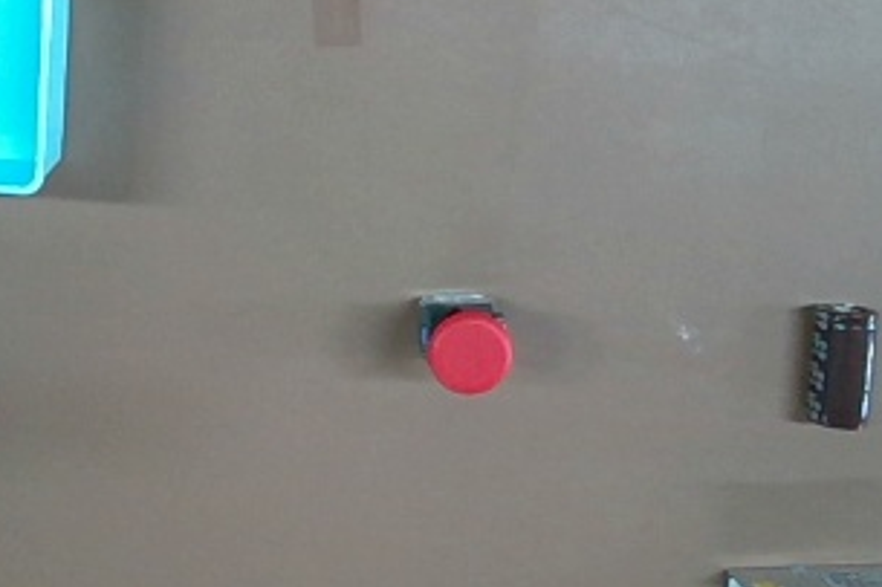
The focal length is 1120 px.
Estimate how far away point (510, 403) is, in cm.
59.3
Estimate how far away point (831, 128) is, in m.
0.582
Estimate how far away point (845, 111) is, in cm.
58.1
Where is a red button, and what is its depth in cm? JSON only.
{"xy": [467, 351], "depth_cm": 51.1}
